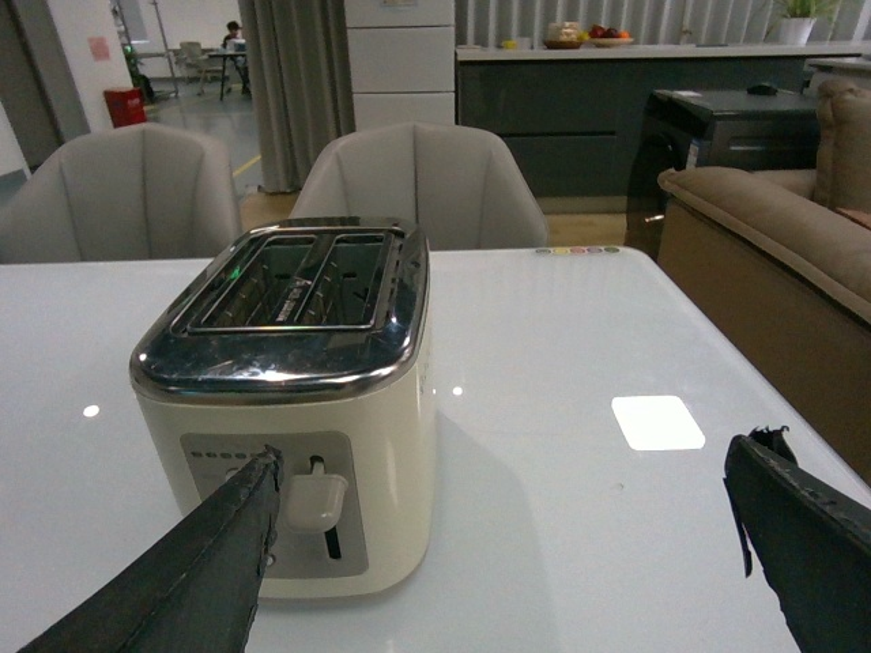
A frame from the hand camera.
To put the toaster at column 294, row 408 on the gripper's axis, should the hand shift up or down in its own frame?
You'd move down.

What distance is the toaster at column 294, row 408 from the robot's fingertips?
Distance is 166 millimeters.

